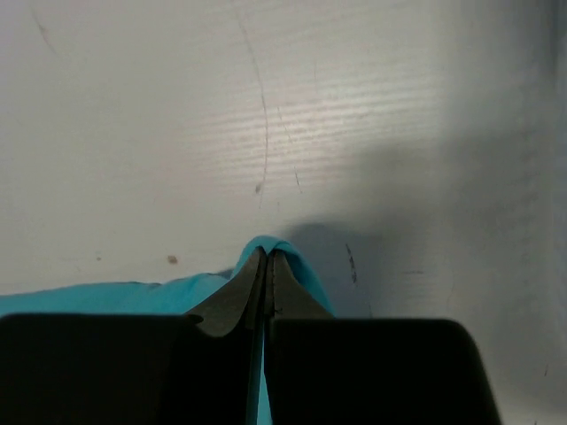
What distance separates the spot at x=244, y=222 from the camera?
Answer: 20.4 cm
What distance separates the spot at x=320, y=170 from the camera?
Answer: 18.8 cm
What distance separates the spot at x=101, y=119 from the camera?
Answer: 21.3 cm
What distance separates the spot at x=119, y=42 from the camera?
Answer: 20.1 cm
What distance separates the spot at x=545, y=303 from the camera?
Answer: 17.4 cm
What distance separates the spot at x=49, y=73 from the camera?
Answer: 21.5 cm
